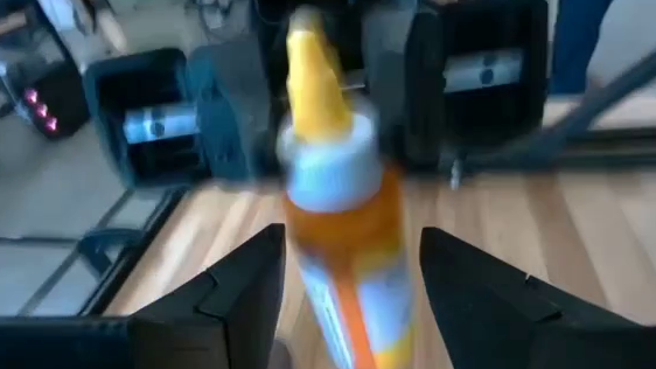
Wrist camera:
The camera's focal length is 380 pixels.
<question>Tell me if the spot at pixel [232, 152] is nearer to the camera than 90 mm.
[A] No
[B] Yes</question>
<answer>A</answer>
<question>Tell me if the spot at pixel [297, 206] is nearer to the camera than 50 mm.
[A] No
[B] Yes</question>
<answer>A</answer>
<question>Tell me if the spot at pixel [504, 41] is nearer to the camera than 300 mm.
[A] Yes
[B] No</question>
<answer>A</answer>
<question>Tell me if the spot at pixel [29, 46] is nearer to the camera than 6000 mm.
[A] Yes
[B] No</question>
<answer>A</answer>
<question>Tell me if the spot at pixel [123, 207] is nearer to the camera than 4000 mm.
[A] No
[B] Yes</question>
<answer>B</answer>
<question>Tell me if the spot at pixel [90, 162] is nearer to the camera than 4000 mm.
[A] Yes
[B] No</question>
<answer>A</answer>
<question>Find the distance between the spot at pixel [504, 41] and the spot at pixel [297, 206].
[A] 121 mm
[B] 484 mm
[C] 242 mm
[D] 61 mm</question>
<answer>A</answer>
